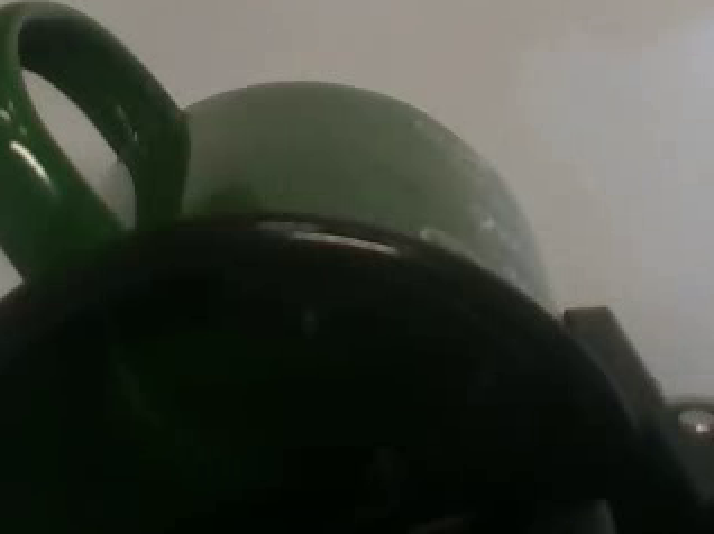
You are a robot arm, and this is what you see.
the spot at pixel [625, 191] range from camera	29 cm
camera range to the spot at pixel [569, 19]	29 cm
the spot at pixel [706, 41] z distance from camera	28 cm
